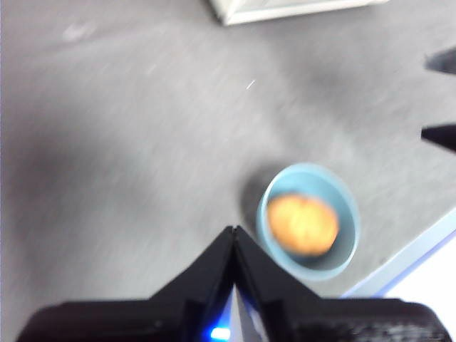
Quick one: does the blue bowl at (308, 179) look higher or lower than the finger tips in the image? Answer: higher
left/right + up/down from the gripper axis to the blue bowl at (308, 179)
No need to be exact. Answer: 0.09 metres right, then 0.07 metres down
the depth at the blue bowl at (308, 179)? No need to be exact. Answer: 0.39 metres
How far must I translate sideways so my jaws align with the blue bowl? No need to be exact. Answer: 0.09 metres right
